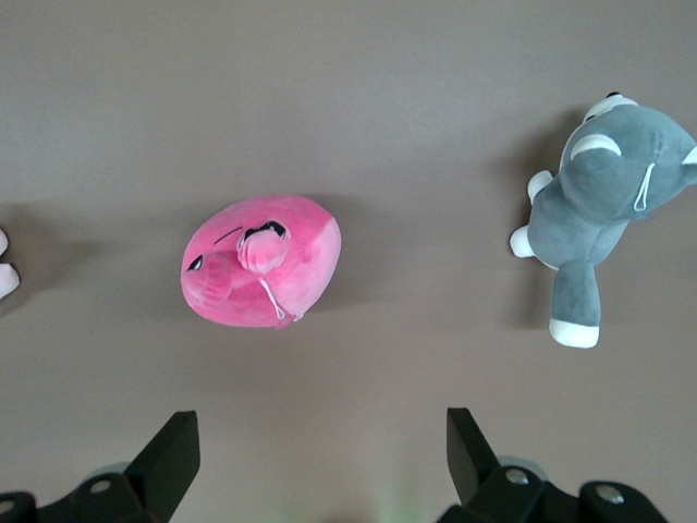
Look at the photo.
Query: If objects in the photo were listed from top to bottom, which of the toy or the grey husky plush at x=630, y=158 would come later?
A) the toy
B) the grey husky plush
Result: A)
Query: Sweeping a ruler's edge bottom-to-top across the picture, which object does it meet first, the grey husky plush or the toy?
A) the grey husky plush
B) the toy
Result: B)
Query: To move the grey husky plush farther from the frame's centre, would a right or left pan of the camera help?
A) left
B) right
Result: A)
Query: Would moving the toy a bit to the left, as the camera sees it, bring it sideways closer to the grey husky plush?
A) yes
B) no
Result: B)
